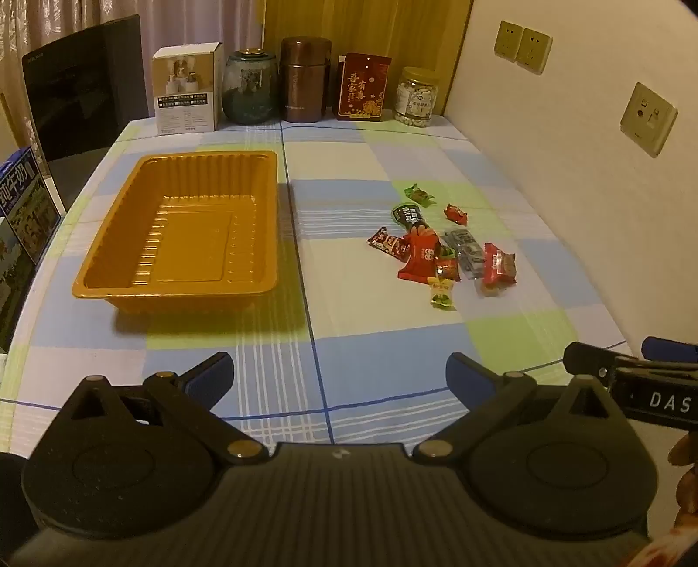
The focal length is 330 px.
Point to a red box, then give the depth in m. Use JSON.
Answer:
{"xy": [362, 87], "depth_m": 0.647}

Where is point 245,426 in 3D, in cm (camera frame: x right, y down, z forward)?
(-8.3, 13.2, 25.5)

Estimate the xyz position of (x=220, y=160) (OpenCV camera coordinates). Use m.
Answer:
(-0.175, -0.168, 0.434)

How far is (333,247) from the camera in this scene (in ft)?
1.37

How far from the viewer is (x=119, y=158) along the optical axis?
1.694 feet

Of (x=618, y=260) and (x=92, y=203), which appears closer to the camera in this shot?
(x=618, y=260)

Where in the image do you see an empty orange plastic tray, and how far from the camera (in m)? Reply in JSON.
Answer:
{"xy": [109, 279], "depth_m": 0.293}

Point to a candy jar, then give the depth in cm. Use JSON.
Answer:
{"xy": [417, 97], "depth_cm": 67.8}

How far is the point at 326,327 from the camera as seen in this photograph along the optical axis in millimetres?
336

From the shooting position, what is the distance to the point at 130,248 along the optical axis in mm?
343

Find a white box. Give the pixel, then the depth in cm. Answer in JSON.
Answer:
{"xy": [188, 90], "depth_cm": 52.6}

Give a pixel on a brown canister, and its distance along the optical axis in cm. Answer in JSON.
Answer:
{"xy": [304, 79], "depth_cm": 60.2}

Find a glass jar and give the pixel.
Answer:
[250,87]

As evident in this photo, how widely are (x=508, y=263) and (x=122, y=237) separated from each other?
0.49 m

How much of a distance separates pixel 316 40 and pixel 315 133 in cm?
21.4

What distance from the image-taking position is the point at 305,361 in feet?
1.01

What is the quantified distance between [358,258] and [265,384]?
198 millimetres

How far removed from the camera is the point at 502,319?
0.36 metres

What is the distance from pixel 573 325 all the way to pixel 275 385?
398 mm

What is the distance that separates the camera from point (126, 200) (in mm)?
345

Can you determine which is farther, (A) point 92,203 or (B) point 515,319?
(A) point 92,203

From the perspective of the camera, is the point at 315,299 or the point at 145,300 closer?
the point at 145,300

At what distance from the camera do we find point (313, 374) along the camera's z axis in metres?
0.30
